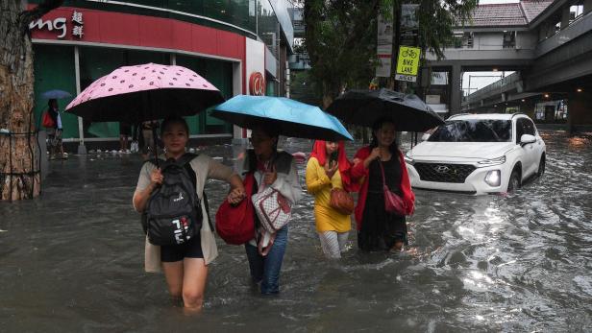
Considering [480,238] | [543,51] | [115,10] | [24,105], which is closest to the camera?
[480,238]

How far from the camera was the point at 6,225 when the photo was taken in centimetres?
692

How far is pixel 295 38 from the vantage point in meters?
62.0

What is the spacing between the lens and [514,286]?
4.73 metres

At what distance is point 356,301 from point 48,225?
4914 mm

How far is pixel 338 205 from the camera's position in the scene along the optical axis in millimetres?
4715

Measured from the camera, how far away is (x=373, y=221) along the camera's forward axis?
5.12 metres

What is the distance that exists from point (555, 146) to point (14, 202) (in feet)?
78.4

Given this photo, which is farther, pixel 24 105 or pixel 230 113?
pixel 24 105

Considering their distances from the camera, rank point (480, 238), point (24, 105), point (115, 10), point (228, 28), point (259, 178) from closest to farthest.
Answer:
point (259, 178) → point (480, 238) → point (24, 105) → point (115, 10) → point (228, 28)

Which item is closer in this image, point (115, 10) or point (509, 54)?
point (115, 10)

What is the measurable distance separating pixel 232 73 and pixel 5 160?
15.7m

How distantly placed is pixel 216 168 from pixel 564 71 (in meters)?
34.5

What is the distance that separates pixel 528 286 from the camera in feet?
15.5

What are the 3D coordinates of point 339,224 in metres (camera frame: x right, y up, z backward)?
(0.44, -0.58, -4.94)

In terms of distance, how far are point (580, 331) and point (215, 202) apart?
6.45m

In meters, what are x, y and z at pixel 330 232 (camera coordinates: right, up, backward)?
(0.34, -0.67, -4.93)

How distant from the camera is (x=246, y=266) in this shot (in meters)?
5.43

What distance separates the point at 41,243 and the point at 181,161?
3.59m

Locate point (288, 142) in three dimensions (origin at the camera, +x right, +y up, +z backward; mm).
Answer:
(-433, 1444, -29344)

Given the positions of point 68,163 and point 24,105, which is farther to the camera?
point 68,163

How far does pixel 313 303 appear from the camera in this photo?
4324mm

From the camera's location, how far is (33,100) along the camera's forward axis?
28.5ft
